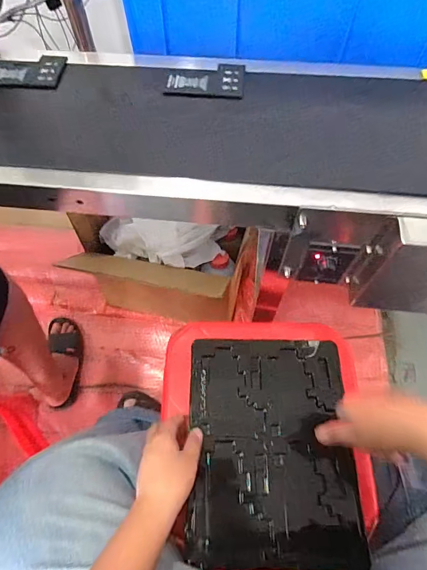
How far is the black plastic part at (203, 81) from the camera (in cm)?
47.9
